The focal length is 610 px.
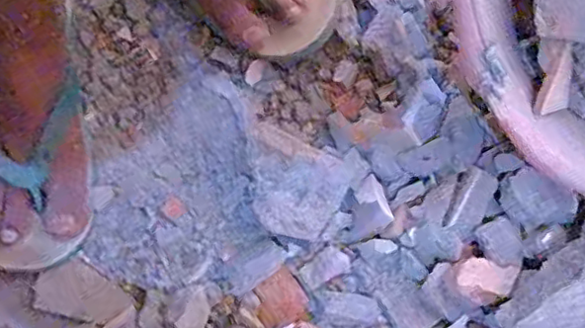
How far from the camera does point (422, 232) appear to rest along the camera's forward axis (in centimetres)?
46.4

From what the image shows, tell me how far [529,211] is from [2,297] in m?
0.42

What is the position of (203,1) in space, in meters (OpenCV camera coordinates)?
(-0.077, -0.144, 0.557)

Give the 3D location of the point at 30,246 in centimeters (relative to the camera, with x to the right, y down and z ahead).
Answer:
(-20.0, 6.3, 50.7)

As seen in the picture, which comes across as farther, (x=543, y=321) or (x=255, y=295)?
(x=255, y=295)

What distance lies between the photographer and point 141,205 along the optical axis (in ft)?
1.74

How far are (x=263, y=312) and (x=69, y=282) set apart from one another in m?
0.16

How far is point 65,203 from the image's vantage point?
1.719ft

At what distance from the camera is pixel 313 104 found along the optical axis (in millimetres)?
542

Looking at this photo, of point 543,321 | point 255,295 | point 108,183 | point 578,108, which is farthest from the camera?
point 108,183

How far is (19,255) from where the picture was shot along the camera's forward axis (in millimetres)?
505

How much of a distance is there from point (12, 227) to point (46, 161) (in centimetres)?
5.9

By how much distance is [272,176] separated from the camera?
0.49 metres

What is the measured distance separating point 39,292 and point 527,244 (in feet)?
1.26

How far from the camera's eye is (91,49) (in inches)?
22.72

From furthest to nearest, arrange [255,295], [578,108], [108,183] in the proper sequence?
[108,183], [255,295], [578,108]

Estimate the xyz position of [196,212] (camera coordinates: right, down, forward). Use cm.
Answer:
(-7.7, 4.0, 52.1)

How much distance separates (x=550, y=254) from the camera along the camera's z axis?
414 millimetres

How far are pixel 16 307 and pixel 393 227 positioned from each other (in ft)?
0.99

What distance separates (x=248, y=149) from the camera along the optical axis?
1.735 feet

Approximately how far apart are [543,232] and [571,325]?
73mm

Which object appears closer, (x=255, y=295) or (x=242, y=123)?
(x=255, y=295)

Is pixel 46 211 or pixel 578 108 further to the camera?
pixel 46 211
